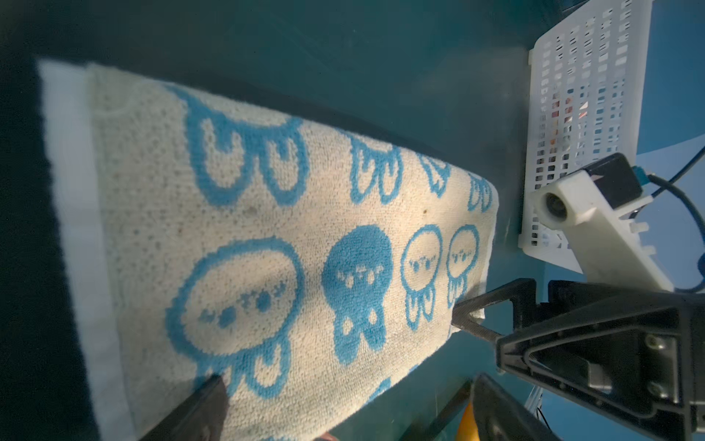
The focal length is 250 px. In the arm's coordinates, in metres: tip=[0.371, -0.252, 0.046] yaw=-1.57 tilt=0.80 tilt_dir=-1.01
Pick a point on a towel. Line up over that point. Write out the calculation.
Towel: pixel (275, 248)
Where the gripper would land: (310, 345)
Gap right in the image ~ -0.016 m
Gap up in the image ~ 0.043 m
Image right, in the arm's axes = (cos(yaw), sin(yaw)) = (cos(-1.57), sin(-1.57)) = (0.001, -1.000)
Image up, in the arm's axes = (-sin(yaw), cos(yaw)) = (1.000, 0.001)
Move = gap right * image right + gap up * image up = -0.016 * (0.001, -1.000) + 0.043 * (1.000, 0.001) = (0.043, 0.016) m
New position = tip + move = (0.371, -0.252) + (0.043, 0.016) = (0.414, -0.236) m
Length of the move = sqrt(0.043**2 + 0.016**2) = 0.046 m
Lined up before moving (within 0.02 m)? 0.046 >= 0.02, so no
